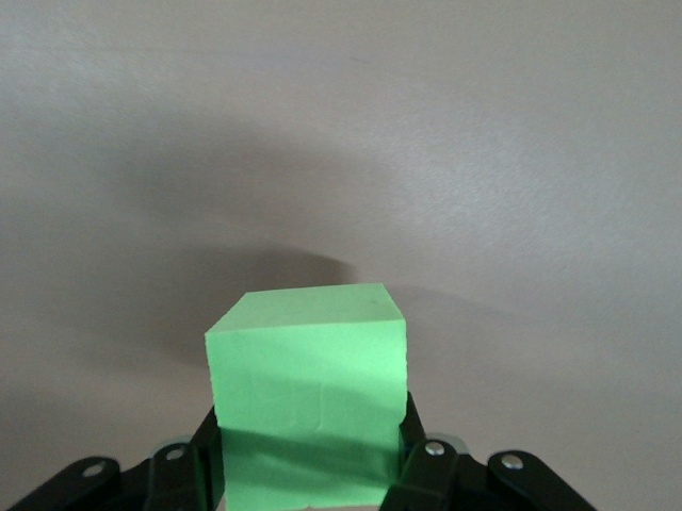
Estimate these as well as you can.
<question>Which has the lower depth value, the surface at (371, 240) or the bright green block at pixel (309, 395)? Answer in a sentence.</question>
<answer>Of the surface at (371, 240) and the bright green block at pixel (309, 395), the lower depth value goes to the bright green block at pixel (309, 395).</answer>
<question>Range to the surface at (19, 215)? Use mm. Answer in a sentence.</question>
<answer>The z-distance from the camera to the surface at (19, 215) is 216 mm.</answer>
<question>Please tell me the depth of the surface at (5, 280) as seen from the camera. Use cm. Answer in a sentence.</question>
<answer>Along the camera's viewing axis, the surface at (5, 280) is 22.4 cm out.</answer>
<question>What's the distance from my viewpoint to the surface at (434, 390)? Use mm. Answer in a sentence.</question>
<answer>Looking through the camera, the surface at (434, 390) is about 233 mm away.</answer>
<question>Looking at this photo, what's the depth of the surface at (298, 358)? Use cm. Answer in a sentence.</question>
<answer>From where the picture was taken, the surface at (298, 358) is about 11.9 cm away.</answer>
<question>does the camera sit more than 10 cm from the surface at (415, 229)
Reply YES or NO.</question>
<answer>YES</answer>
